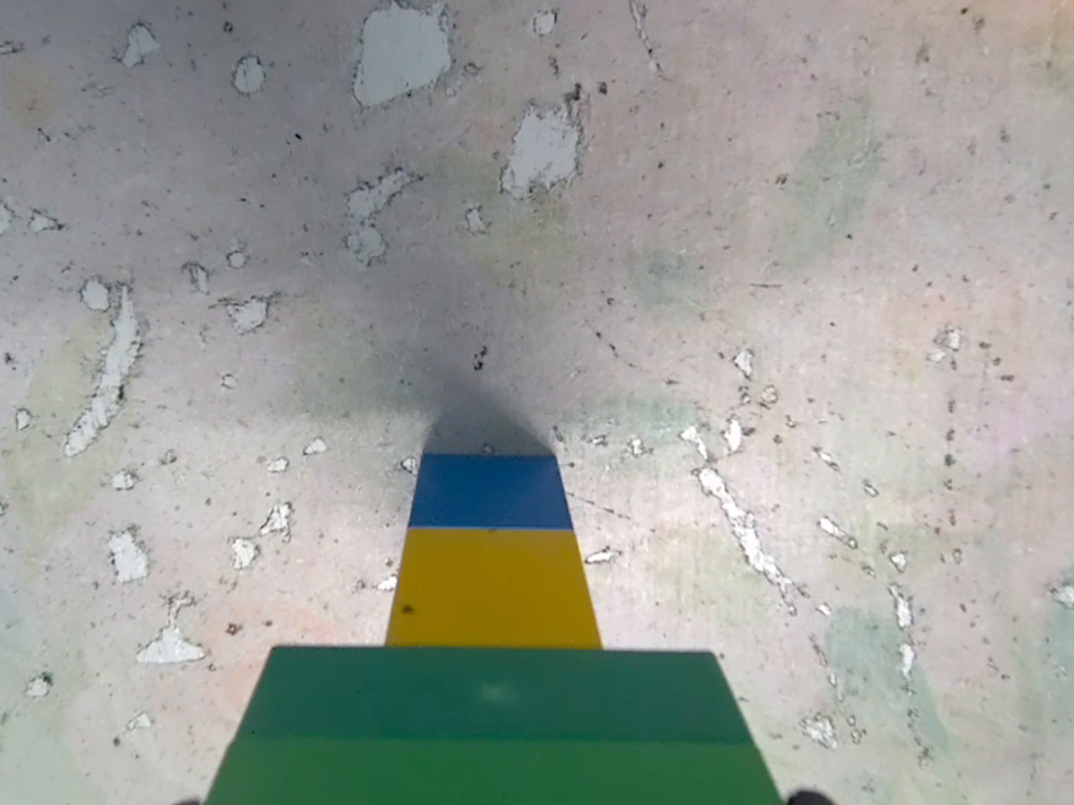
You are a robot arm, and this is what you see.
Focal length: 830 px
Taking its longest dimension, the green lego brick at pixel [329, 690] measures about 5 cm.
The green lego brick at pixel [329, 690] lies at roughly 9 cm from the camera.
